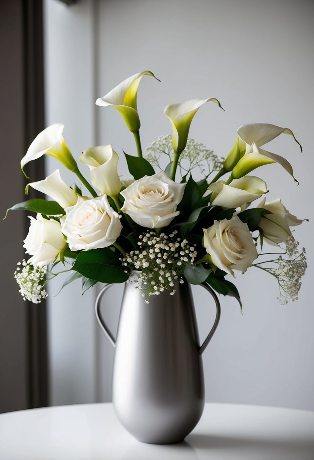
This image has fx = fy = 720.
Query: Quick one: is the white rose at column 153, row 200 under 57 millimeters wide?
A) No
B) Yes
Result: A) No
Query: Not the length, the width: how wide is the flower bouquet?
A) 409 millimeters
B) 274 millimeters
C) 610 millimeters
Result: A) 409 millimeters
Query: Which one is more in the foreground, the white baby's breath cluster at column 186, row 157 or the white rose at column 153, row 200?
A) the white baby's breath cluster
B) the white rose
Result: B) the white rose
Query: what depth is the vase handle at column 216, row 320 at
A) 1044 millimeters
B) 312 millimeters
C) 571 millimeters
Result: A) 1044 millimeters
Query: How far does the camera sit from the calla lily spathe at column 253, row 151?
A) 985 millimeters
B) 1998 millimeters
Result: A) 985 millimeters
